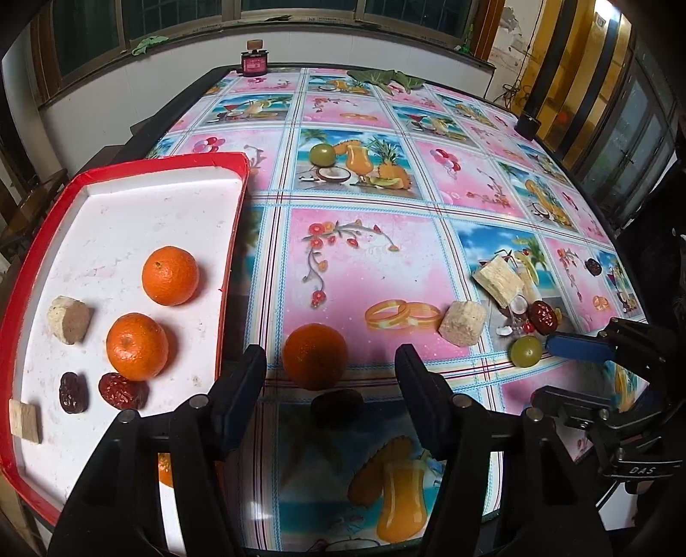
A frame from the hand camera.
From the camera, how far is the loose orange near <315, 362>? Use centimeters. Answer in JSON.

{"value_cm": 12.2}

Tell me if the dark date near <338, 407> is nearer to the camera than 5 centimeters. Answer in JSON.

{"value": false}

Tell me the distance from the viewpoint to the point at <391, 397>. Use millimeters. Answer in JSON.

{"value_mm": 139}

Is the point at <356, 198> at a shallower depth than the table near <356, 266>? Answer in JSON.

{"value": false}

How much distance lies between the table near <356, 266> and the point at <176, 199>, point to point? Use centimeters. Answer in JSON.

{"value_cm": 16.6}

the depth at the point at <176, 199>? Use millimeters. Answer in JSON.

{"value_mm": 197}

